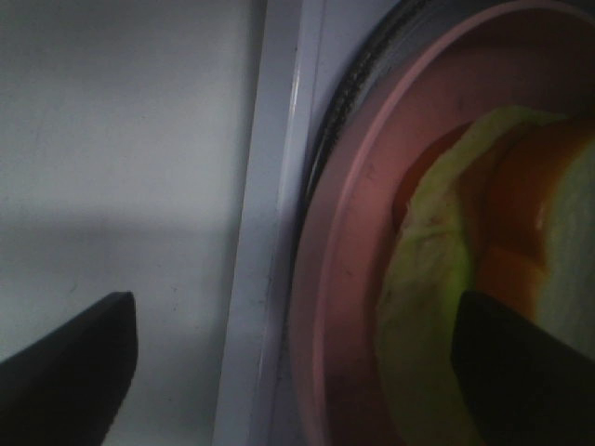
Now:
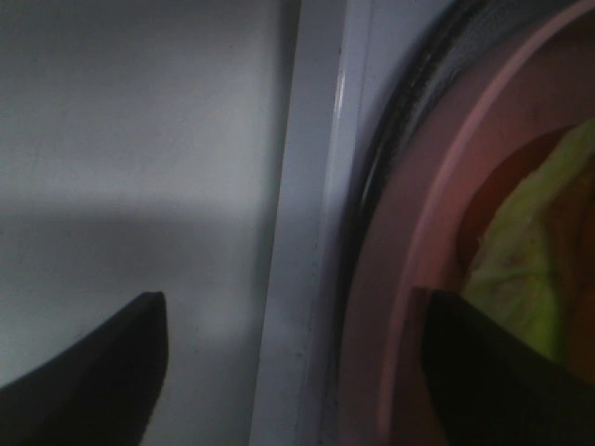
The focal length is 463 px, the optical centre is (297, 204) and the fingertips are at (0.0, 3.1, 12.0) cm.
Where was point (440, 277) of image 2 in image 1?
[377, 237]
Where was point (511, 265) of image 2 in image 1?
[432, 225]
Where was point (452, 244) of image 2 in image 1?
[388, 211]
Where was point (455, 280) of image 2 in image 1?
[390, 239]
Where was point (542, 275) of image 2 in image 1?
[456, 233]
